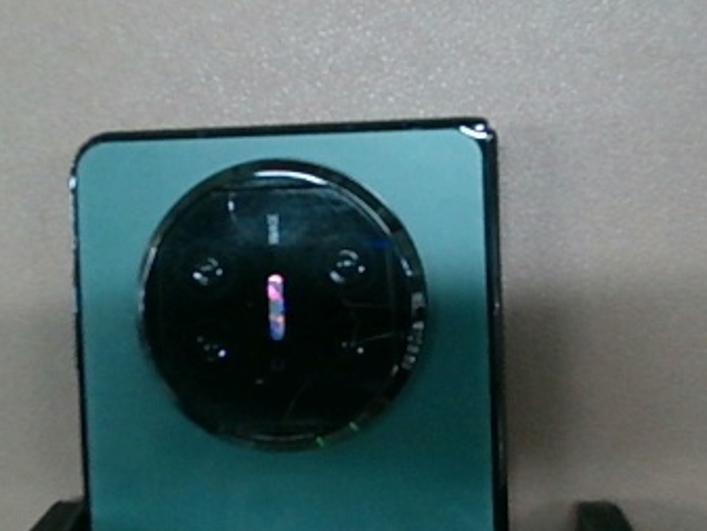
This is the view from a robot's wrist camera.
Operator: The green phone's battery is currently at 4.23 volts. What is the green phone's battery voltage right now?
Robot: The green phone's battery is at 4.23 volts.
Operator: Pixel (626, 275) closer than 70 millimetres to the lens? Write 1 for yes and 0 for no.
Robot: 0
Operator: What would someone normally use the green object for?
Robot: Making calls and taking photos
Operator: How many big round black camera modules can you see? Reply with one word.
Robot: One
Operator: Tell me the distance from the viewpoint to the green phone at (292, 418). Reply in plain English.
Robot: The distance from the camera to the green phone at (292, 418) comes out to 132 millimetres.
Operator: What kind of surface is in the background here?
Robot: A plain greyish-beige surface
